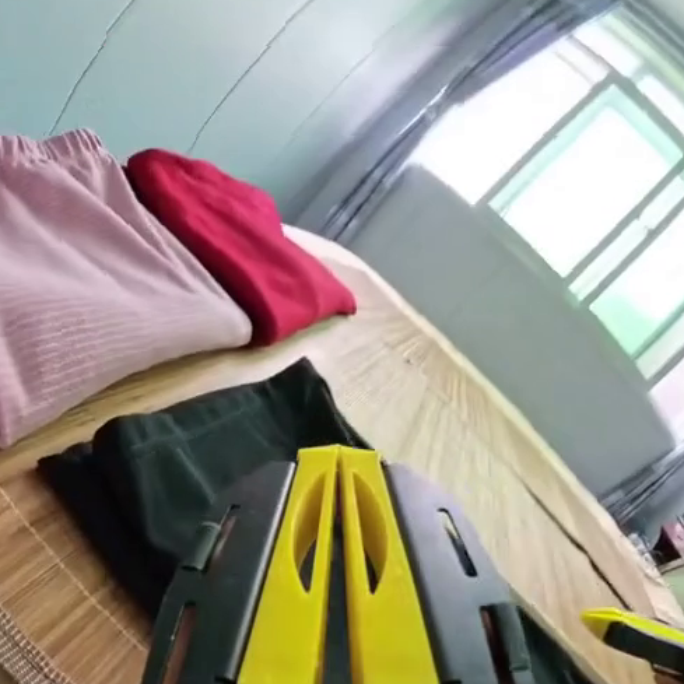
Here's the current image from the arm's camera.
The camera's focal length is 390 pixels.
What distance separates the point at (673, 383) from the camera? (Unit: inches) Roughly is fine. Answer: about 112 inches
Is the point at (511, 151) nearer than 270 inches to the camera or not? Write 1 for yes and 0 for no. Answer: 1
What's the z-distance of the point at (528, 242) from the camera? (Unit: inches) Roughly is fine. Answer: about 124 inches
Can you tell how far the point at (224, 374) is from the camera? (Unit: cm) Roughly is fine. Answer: about 52 centimeters
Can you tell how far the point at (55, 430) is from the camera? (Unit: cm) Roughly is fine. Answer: about 27 centimeters
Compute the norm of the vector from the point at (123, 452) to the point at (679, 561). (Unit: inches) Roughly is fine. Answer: about 133 inches
